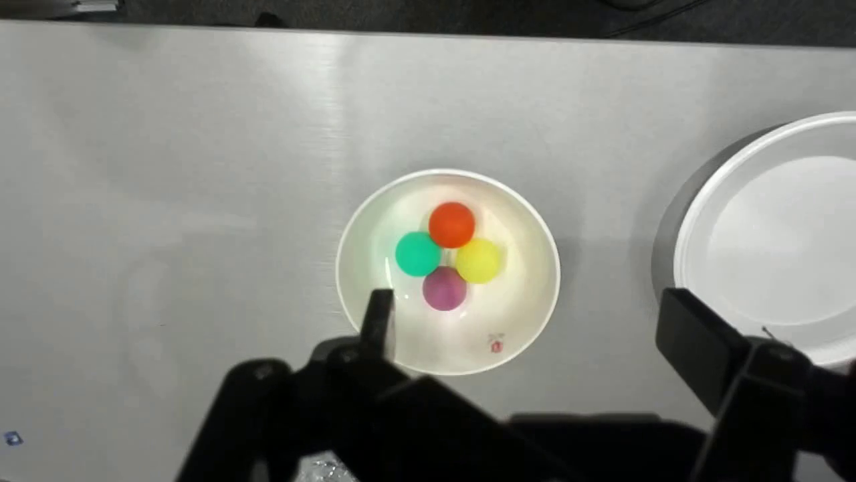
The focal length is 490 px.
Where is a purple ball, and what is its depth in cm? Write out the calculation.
Position in the image: (445, 288)
Endpoints: (430, 274), (458, 306)
Size in the image = √((458 − 430)² + (306 − 274)²) = 43 px
Physical size ≈ 3.8 cm
Depth = focal length × physical size / size in the image = 490 × 3.8 / 43 = 43.3 cm
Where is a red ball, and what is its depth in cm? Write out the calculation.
Position in the image: (452, 225)
Endpoints: (428, 225), (475, 225)
Size in the image = 475 − 428 = 47 px
Physical size ≈ 3.9 cm
Depth = focal length × physical size / size in the image = 490 × 3.9 / 47 = 40.7 cm
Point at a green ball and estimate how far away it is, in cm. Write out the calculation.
Position in the image: (418, 254)
Endpoints: (401, 237), (431, 271)
Size in the image = √((431 − 401)² + (271 − 237)²) = 45 px
Physical size ≈ 3.9 cm
Depth = focal length × physical size / size in the image = 490 × 3.9 / 45 = 42.5 cm
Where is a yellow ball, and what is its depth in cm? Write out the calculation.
Position in the image: (478, 261)
Endpoints: (460, 275), (500, 246)
Size in the image = √((500 − 460)² + (275 − 246)²) = 49 px
Physical size ≈ 4.2 cm
Depth = focal length × physical size / size in the image = 490 × 4.2 / 49 = 42.0 cm
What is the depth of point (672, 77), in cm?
39.3
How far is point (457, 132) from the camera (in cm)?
42.3
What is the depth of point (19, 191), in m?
0.483
